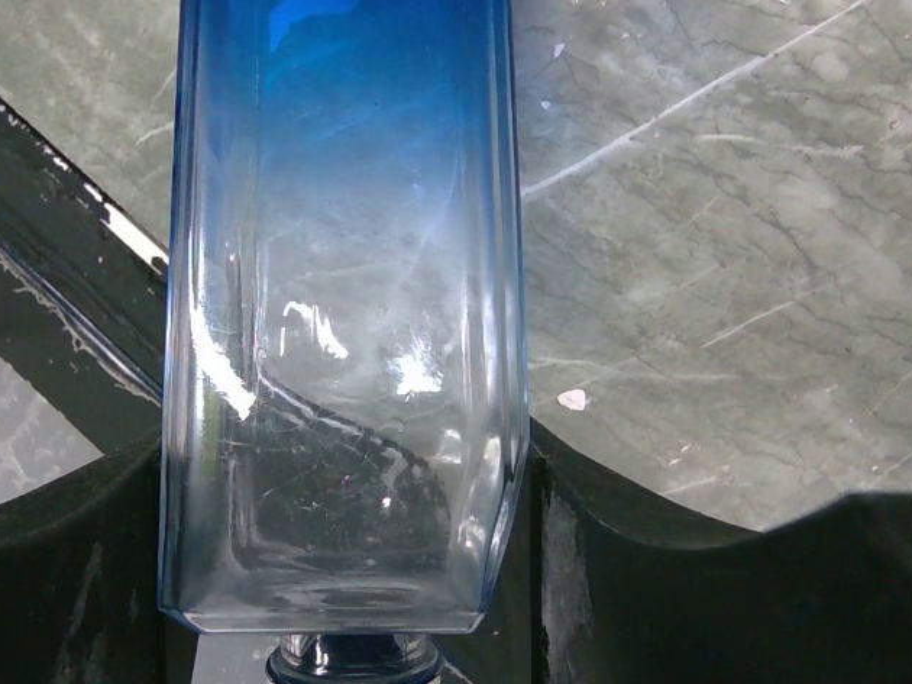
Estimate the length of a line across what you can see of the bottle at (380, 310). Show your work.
True span ≈ 5.8 cm
Edge pixels: (169, 306), (522, 313)
Span in pixels = √((522 - 169)² + (313 - 306)²) = 353 px
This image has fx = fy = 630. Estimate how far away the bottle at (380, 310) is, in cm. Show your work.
Depth = focal length · true span / span in pixels = 630 · 5.8 / 353 = 10.4 cm
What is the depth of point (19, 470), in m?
0.360
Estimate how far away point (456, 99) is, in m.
0.106
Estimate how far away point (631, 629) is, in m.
0.062
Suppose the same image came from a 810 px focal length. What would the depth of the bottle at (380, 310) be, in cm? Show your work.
Depth = focal length · true span / span in pixels = 810 · 5.8 / 353 = 13.3 cm
